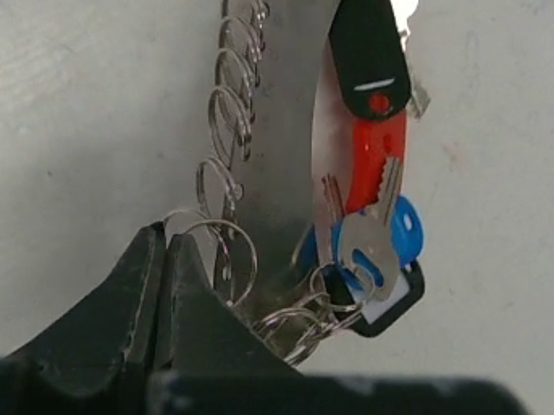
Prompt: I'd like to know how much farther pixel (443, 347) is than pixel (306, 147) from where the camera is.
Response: 5.1cm

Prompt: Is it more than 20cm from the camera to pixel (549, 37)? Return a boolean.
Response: true

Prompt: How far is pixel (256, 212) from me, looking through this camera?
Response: 19.5cm

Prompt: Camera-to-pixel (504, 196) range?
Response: 26.0cm

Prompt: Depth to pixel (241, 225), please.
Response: 19.2cm

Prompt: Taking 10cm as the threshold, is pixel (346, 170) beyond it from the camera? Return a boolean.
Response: true

